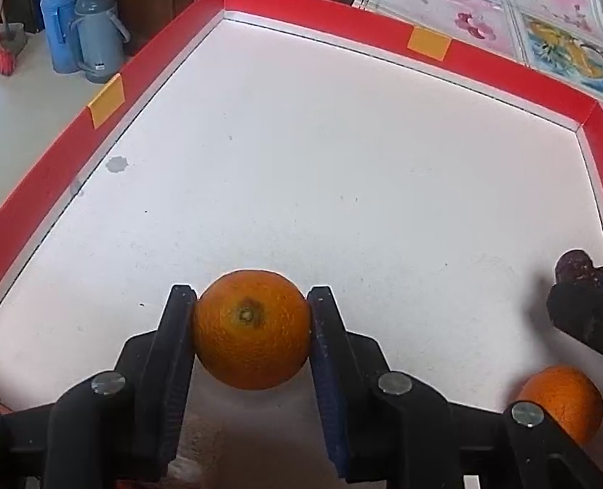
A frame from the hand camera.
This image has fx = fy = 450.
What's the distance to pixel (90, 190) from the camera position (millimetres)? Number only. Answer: 168
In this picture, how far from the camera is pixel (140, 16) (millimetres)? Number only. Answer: 1379
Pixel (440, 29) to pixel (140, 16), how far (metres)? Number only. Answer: 1.411
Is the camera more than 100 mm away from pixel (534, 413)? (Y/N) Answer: N
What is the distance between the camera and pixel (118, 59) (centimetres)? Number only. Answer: 138.8
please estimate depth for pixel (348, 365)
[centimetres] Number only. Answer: 9.1
